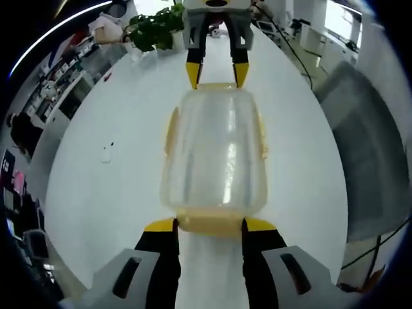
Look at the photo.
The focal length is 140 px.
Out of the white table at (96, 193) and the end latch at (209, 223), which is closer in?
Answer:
end latch
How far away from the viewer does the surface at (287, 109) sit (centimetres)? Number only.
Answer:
28.6
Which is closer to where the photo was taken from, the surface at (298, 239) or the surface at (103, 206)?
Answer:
surface at (298, 239)
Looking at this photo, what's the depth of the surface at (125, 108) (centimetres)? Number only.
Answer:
37.3
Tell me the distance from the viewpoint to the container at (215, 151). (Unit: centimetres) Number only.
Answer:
21.6
